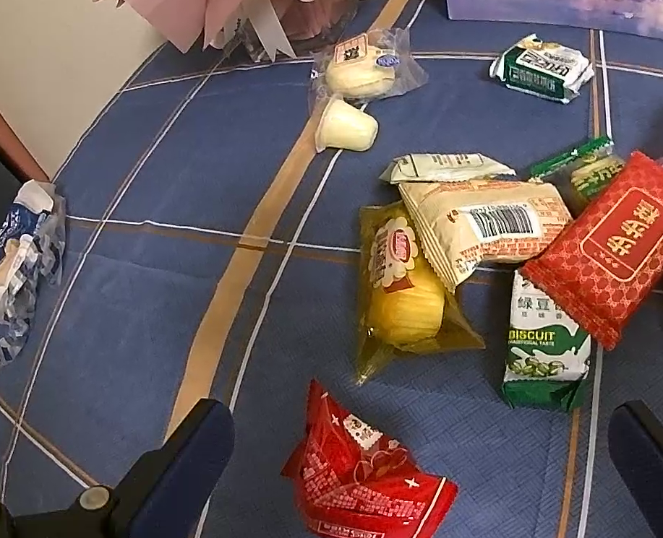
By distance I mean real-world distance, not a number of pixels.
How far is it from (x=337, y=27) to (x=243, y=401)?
40.6cm

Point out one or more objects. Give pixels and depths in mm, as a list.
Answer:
- yellow cake bag (406,293): 209 mm
- red crinkly packet (365,481): 164 mm
- blue checked tablecloth (145,184): 417 mm
- big red sachet (623,243): 188 mm
- green biscuit pack (543,350): 186 mm

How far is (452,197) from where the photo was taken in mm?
211

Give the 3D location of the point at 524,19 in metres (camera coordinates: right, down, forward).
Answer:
(0.183, -0.258, 0.367)

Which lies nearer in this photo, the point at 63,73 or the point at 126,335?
the point at 126,335

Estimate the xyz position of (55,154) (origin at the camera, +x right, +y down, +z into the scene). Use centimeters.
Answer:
(-86.4, -34.2, 113.8)

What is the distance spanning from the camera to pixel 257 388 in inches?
10.10

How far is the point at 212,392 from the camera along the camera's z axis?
0.266 meters

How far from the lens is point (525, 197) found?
0.214 m

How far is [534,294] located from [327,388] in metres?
0.123

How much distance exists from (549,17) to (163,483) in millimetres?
472

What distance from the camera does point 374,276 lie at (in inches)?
8.88

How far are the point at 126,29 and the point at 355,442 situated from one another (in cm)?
83.7

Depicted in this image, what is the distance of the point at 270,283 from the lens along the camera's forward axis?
29.4cm

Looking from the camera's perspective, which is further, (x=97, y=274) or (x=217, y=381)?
(x=97, y=274)

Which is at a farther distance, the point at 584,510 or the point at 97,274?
the point at 97,274

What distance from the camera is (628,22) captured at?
31.0cm

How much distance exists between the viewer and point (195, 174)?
0.393m
